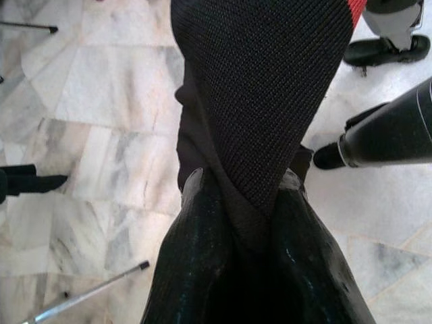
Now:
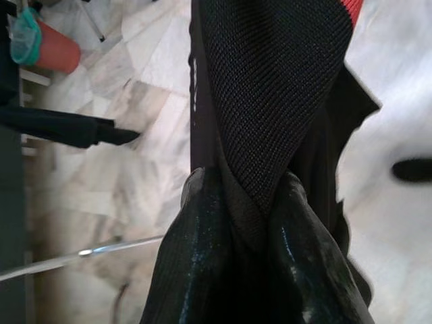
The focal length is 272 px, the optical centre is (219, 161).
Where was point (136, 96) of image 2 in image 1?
[54, 136]
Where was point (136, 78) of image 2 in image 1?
[50, 116]
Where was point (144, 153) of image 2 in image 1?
[76, 194]
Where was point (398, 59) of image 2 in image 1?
hidden
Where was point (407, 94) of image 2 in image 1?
hidden
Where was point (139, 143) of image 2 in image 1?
[68, 185]
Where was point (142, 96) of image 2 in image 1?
[61, 134]
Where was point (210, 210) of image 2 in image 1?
on the gripper
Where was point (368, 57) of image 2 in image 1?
hidden
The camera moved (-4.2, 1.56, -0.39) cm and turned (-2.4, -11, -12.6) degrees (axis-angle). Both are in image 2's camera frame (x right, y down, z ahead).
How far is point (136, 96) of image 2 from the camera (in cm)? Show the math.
Same point in image 1: (54, 136)
Lens distortion: small
Corrected for the turn = (54, 136) rotated by (2.4, 11, 12.6) degrees = (127, 100)
Shift in x = 127 - 136 = -9 px, too small to triangulate
Depth by eye ≈ 123.0 cm
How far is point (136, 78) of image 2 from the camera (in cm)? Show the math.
Same point in image 1: (50, 116)
Lens distortion: small
Corrected for the turn = (50, 116) rotated by (2.4, 11, 12.6) degrees = (127, 81)
Shift in x = 127 - 136 = -9 px, too small to triangulate
Depth by eye ≈ 123.8 cm
